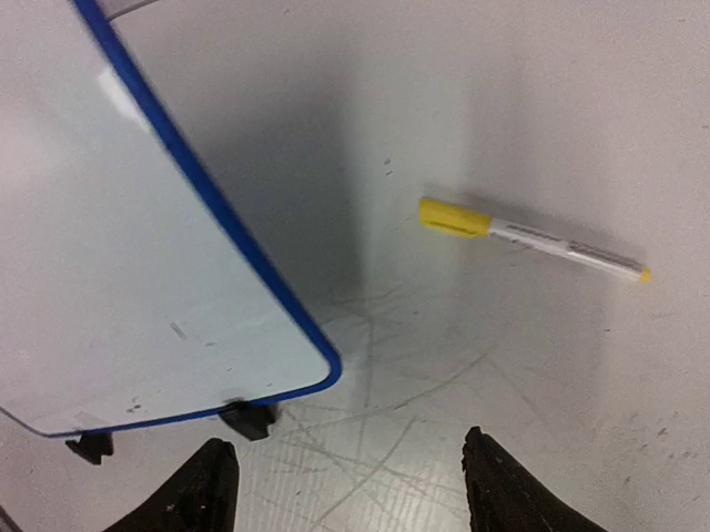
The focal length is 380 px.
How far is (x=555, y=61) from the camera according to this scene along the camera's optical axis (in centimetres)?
21.7

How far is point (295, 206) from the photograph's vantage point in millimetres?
241

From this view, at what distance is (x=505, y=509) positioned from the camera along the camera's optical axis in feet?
0.225

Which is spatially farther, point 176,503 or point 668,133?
point 668,133

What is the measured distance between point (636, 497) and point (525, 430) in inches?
3.42

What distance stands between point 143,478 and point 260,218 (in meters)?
0.212

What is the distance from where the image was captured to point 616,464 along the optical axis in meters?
0.155

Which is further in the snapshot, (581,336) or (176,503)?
(581,336)

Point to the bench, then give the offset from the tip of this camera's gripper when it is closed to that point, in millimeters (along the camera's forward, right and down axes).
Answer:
(444,90), offset (139, 63, -170)

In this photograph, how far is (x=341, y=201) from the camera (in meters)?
0.234

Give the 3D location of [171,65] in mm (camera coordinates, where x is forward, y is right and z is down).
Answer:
(321, -177, -203)

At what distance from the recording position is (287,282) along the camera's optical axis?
0.231m

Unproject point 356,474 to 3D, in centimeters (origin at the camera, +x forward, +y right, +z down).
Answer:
(19.3, 0.5, 11.7)

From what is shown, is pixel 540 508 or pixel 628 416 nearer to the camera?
pixel 540 508

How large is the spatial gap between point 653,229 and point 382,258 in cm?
16.9

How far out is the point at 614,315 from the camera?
0.574ft

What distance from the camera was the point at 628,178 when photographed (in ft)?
0.614

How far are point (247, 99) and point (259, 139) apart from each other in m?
0.044

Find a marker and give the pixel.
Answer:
[533, 237]
